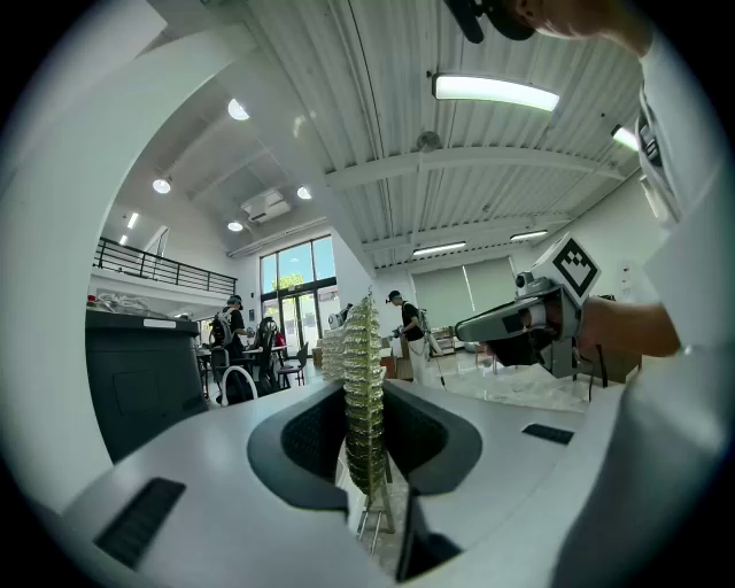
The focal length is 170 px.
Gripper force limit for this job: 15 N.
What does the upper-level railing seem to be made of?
The railing seems to be made of dark metal.
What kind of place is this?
It is a bright, high-ceilinged indoor workspace with people in the background.
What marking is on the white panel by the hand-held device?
A black and white square code
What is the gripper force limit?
The gripper force limit is 15 N.
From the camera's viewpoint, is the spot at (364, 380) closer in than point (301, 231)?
Yes
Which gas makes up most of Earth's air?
Nitrogen makes up most of Earth's air.
